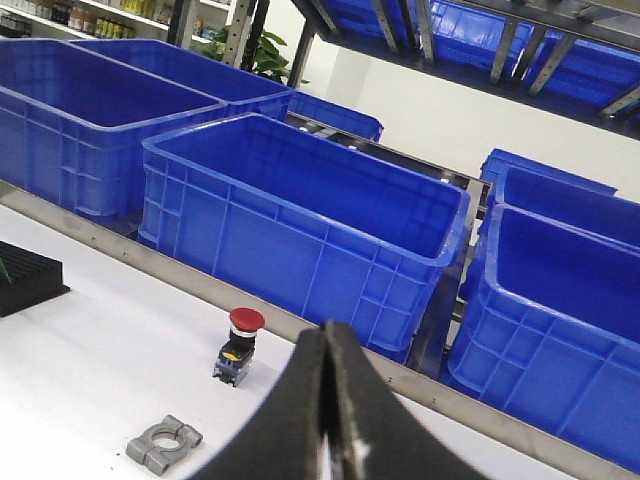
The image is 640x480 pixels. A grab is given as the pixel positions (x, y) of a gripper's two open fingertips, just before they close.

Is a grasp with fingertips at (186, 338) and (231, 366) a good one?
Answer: No

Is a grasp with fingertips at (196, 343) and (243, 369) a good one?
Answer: No

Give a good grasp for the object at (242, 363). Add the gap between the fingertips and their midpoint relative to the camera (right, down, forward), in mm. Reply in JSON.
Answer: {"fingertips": [[213, 333], [266, 348]], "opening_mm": 60, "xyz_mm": [-83, 121, 533]}

